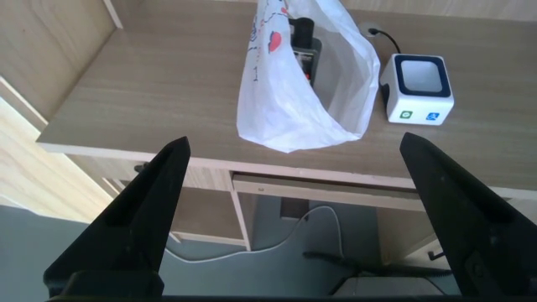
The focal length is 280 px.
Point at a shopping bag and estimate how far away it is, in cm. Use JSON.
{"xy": [303, 84], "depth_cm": 33.0}
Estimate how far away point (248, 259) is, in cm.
100.8
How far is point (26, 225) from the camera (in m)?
1.112
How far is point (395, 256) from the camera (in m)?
0.886
